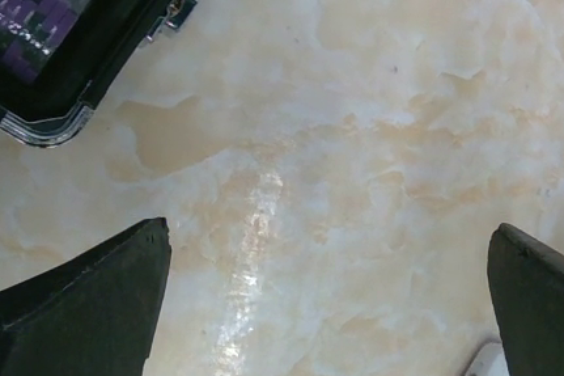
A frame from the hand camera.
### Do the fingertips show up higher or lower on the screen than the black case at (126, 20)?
lower

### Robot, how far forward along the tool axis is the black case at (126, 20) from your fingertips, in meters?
0.061

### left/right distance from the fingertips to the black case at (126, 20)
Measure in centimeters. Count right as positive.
-5.9

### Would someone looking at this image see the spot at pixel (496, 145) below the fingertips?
no

